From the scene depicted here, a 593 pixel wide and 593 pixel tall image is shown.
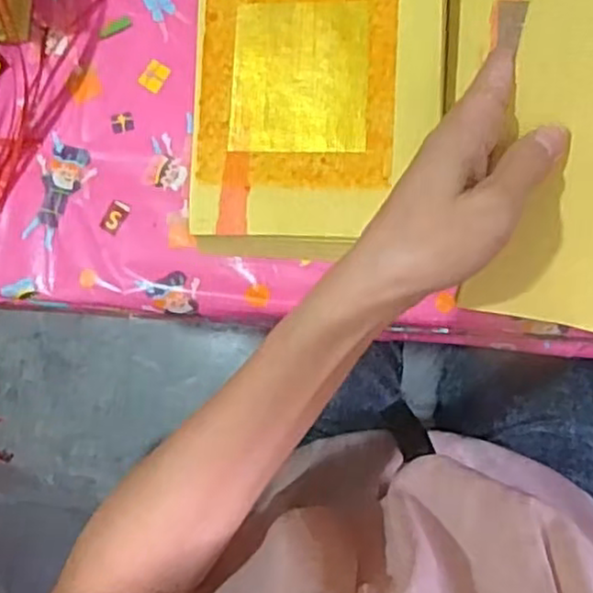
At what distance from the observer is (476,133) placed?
0.289 m

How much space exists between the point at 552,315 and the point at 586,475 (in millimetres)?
289

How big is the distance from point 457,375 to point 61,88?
0.423m

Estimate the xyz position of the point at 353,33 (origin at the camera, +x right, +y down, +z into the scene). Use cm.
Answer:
(3.8, -17.2, 44.9)

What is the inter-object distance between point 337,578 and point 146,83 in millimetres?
362

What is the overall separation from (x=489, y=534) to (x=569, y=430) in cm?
28.6

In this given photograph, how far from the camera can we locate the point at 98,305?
50.8 centimetres

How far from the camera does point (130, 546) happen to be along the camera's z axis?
34.2 centimetres

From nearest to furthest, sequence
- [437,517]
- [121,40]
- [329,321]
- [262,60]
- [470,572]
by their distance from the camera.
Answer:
[329,321]
[470,572]
[437,517]
[262,60]
[121,40]

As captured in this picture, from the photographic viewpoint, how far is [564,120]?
12.16 inches

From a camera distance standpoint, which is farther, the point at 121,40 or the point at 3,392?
the point at 3,392

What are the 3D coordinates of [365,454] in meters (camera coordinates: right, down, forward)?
(0.055, 0.122, 0.544)

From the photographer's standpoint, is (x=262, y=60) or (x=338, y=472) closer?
(x=262, y=60)

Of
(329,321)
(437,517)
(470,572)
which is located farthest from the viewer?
(437,517)

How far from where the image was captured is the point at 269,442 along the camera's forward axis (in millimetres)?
337

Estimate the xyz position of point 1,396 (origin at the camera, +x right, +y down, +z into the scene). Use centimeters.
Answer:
(-55.0, 18.4, 133.7)

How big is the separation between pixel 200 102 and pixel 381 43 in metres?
0.124

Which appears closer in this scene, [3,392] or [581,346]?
[581,346]

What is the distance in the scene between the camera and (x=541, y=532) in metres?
0.333

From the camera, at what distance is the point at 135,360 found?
1320 millimetres

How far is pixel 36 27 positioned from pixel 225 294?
0.807ft

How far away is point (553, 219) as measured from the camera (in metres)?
0.327

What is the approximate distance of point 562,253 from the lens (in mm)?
333
